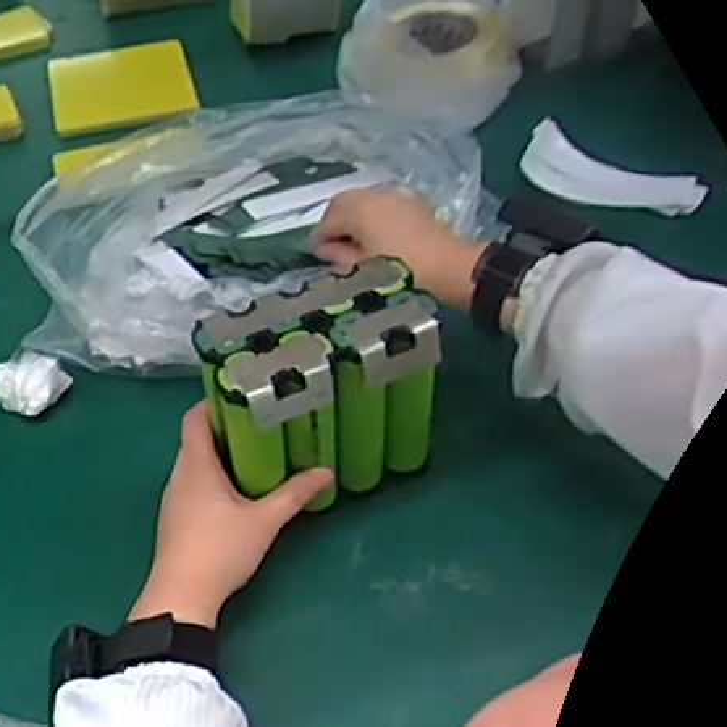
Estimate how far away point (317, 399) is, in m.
0.562
